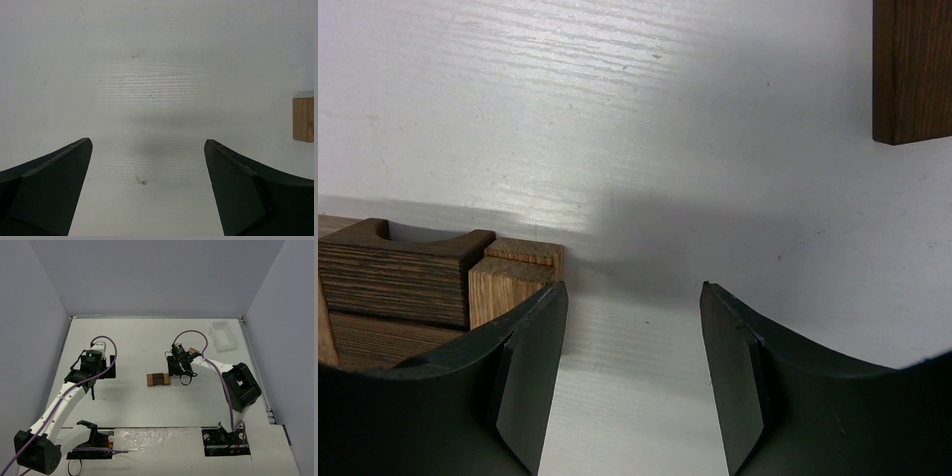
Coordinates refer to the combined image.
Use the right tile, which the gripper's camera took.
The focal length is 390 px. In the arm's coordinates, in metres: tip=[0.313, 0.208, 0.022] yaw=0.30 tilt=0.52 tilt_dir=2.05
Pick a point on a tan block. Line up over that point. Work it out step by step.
Tan block: at (511, 276)
Where the gripper would land: (636, 271)
Gap right in the picture ≈ -0.042 m
Gap up in the picture ≈ 0.009 m
Picture right, in the arm's axes = (cos(yaw), sin(yaw)) = (cos(0.30), sin(0.30)) = (0.955, 0.296)
Picture up, in the arm's axes = (-sin(yaw), cos(yaw)) = (-0.296, 0.955)
Move = gap right × picture right + gap up × picture up = -0.042 × (0.955, 0.296) + 0.009 × (-0.296, 0.955) = (-0.043, -0.004) m
Goal = tip + move = (0.313, 0.208) + (-0.043, -0.004) = (0.270, 0.204) m
Length of the move = √((-0.043)² + (-0.004)²) = 0.043 m
Lined up before the move (within 0.02 m)? 0.043 ≥ 0.02, so no
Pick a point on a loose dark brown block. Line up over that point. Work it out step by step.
Loose dark brown block: at (911, 70)
Where the gripper would land: (636, 271)
Gap right in the picture ≈ 0.087 m
Gap up in the picture ≈ 0.077 m
Picture right, in the arm's axes = (cos(yaw), sin(yaw)) = (cos(0.30), sin(0.30)) = (0.955, 0.296)
Picture up, in the arm's axes = (-sin(yaw), cos(yaw)) = (-0.296, 0.955)
Move = gap right × picture right + gap up × picture up = 0.087 × (0.955, 0.296) + 0.077 × (-0.296, 0.955) = (0.060, 0.099) m
Goal = tip + move = (0.313, 0.208) + (0.060, 0.099) = (0.373, 0.307) m
Length of the move = √(0.060² + 0.099²) = 0.116 m
Lined up before the move (within 0.02 m)? 0.116 ≥ 0.02, so no
